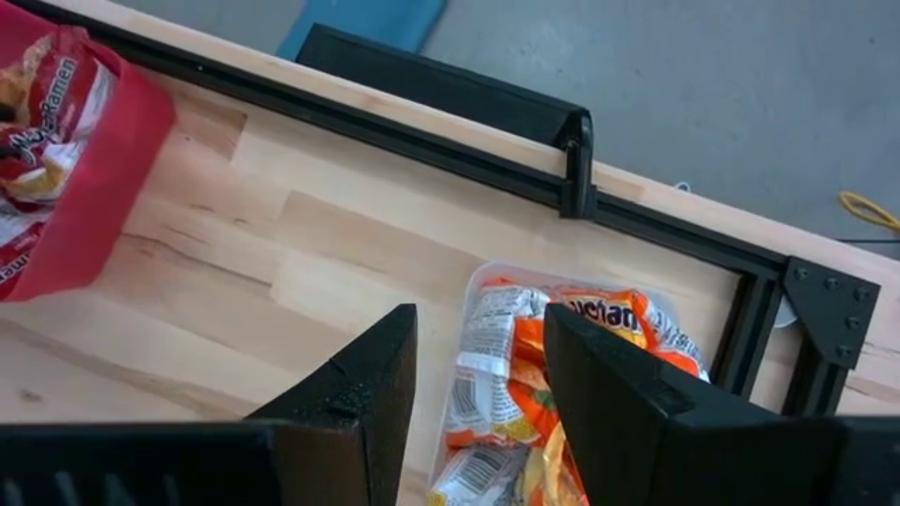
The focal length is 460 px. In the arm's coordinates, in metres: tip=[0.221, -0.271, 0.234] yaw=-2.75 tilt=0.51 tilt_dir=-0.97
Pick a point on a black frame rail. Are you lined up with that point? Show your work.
Black frame rail: at (833, 297)
Where the gripper would land: (497, 322)
Offset right in the image ≈ 0.224 m
Offset up in the image ≈ 0.016 m
Image right, in the arm's axes = (cos(yaw), sin(yaw)) = (cos(-2.75), sin(-2.75)) = (-0.924, -0.382)
Image up, in the arm's axes = (-sin(yaw), cos(yaw)) = (0.382, -0.924)
Move = offset right × image right + offset up × image up = 0.224 × (-0.924, -0.382) + 0.016 × (0.382, -0.924) = (-0.201, -0.100) m
Goal = tip + move = (0.221, -0.271) + (-0.201, -0.100) = (0.020, -0.371) m
Length of the move = √((-0.201)² + (-0.100)²) = 0.225 m
Lined up (within 0.02 m)? 0.225 ≥ 0.02, so no
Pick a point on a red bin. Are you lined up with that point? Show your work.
Red bin: at (71, 253)
Where the gripper would land: (497, 322)
Offset right in the image ≈ -0.303 m
Offset up in the image ≈ 0.046 m
Image right, in the arm's axes = (cos(yaw), sin(yaw)) = (cos(-2.75), sin(-2.75)) = (-0.924, -0.382)
Image up, in the arm's axes = (-sin(yaw), cos(yaw)) = (0.382, -0.924)
Move = offset right × image right + offset up × image up = -0.303 × (-0.924, -0.382) + 0.046 × (0.382, -0.924) = (0.298, 0.073) m
Goal = tip + move = (0.221, -0.271) + (0.298, 0.073) = (0.519, -0.198) m
Length of the move = √(0.298² + 0.073²) = 0.307 m
Lined up (within 0.02 m)? 0.307 ≥ 0.02, so no
